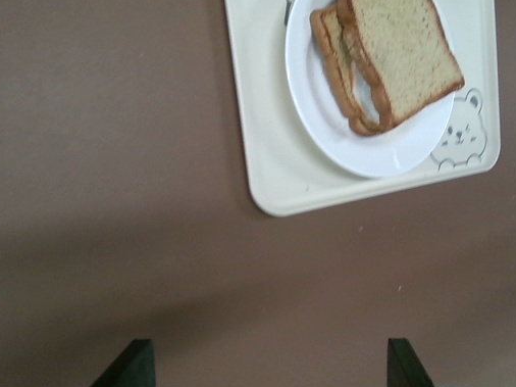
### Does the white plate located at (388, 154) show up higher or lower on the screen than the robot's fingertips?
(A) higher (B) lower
A

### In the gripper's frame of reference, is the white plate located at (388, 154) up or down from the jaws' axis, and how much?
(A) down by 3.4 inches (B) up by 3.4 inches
B

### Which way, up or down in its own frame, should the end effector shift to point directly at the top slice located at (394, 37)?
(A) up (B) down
A

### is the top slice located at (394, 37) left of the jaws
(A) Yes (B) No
B

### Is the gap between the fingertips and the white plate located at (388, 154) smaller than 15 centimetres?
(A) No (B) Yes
A

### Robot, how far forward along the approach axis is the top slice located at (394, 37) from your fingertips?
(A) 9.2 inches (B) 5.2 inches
A

